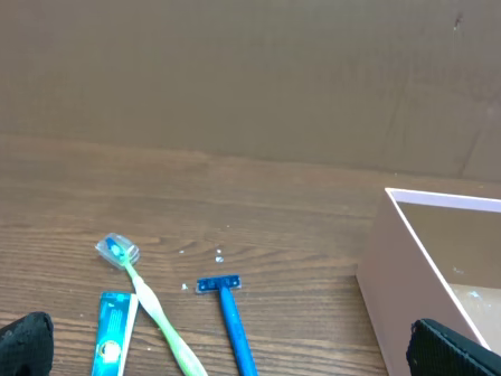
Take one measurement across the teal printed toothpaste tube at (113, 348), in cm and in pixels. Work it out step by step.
Real span ≈ 2.2 cm
Opposite edges: (96, 346), (127, 350)
Span in pixels = sqrt((127 - 96)^2 + (350 - 346)^2) = 31 px
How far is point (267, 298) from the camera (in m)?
0.335
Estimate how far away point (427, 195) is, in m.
0.320
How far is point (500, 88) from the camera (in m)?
0.544
